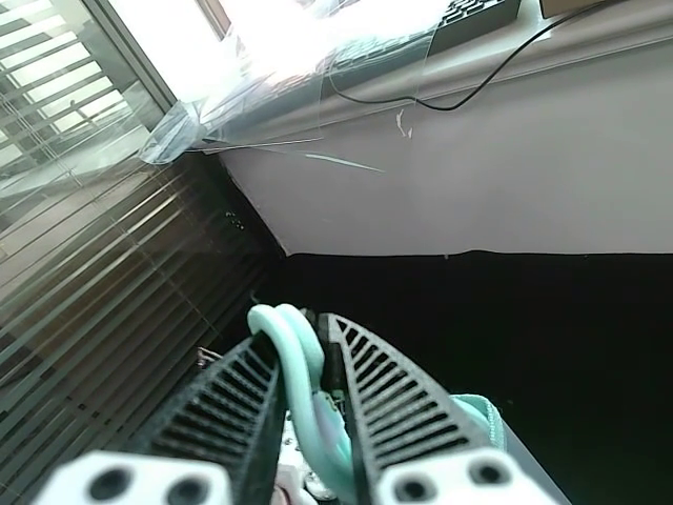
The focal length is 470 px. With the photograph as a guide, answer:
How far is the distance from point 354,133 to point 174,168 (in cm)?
34.3

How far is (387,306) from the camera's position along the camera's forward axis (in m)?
0.651

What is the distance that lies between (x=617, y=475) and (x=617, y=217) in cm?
24.9

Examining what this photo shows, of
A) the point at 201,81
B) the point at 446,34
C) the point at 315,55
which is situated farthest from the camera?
the point at 201,81

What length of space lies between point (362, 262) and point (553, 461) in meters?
0.417

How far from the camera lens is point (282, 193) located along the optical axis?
2.457 feet

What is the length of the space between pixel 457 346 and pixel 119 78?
1.968 ft

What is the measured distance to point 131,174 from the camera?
71.1cm

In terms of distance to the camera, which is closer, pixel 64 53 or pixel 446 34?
pixel 446 34

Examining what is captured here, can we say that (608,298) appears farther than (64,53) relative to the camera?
No

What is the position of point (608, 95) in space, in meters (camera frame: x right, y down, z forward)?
(0.219, -0.133, 0.401)

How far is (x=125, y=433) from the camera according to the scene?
2.244ft

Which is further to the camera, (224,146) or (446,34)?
(224,146)

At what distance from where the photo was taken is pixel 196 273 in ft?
2.571

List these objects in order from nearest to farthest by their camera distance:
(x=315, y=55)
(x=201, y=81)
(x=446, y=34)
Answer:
(x=446, y=34) < (x=315, y=55) < (x=201, y=81)

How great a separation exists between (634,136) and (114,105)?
0.661 metres

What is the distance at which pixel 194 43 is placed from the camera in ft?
2.475

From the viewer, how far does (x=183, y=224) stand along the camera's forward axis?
0.769 meters

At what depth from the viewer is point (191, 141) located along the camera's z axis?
60.6cm

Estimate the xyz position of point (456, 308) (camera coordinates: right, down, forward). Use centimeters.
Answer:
(13.4, 6.9, 58.5)

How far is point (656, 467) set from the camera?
0.362 m

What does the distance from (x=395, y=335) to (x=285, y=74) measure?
35.0 cm

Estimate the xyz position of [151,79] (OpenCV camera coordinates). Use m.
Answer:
(-0.288, -0.254, 0.698)
